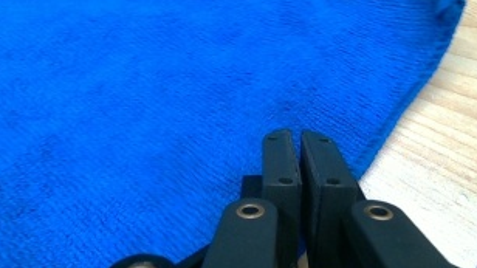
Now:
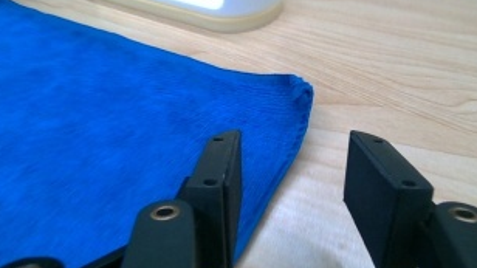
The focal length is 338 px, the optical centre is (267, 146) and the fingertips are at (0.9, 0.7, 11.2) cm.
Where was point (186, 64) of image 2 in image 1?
out of view
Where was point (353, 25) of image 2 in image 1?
out of view
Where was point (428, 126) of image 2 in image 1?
out of view
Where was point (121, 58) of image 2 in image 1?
out of view
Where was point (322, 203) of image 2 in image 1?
[449, 131]
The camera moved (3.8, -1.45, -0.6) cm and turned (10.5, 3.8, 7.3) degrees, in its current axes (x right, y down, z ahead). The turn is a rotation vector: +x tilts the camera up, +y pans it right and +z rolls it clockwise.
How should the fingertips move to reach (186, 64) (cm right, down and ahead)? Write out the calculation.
Match in image 1: out of view, so can't triangulate
Depth by eye ≈ 19.5 cm
Right of the camera = (x - centre x) · depth / focal length = (186 - 267) · 19.5 / 338 = -4.7 cm
Down from the camera = (y - centre y) · depth / focal length = (64 - 146) · 19.5 / 338 = -4.7 cm
From the fingertips = (right, down, depth) - fingertips = (-4.7, -4.7, 19.5) - (0.9, 0.7, 11.2) = (-5.6, -5.4, 8.3) cm
Between the fingers? no
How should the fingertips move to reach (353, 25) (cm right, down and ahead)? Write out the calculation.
Match in image 1: out of view, so can't triangulate
Depth by eye ≈ 21.8 cm
Right of the camera = (x - centre x) · depth / focal length = (353 - 267) · 21.8 / 338 = 5.5 cm
Down from the camera = (y - centre y) · depth / focal length = (25 - 146) · 21.8 / 338 = -7.8 cm
From the fingertips = (right, down, depth) - fingertips = (5.5, -7.8, 21.8) - (0.9, 0.7, 11.2) = (4.6, -8.5, 10.6) cm
Between the fingers? no
